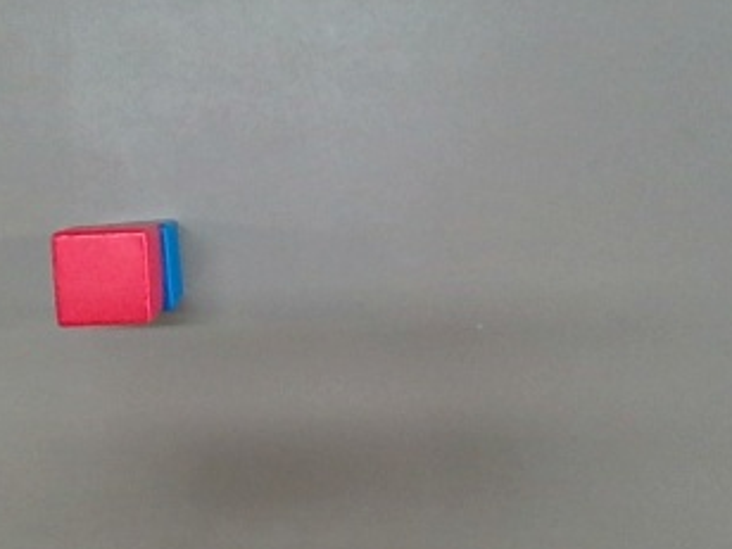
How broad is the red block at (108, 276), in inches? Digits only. 2.2
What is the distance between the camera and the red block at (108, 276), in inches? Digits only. 18.6
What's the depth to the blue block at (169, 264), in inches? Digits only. 20.7
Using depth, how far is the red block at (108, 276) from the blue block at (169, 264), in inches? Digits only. 2.4
